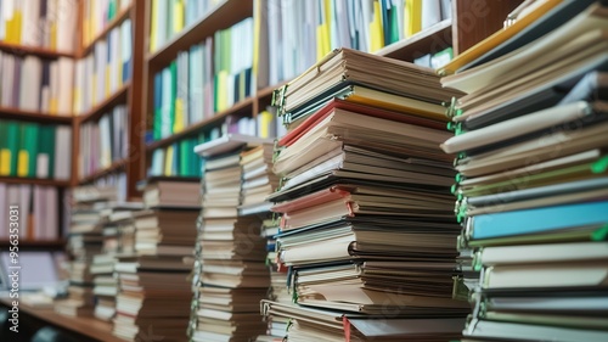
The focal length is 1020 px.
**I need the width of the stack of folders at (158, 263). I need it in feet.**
Best guess: 0.9 feet.

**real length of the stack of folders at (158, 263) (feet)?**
close to 1.9 feet

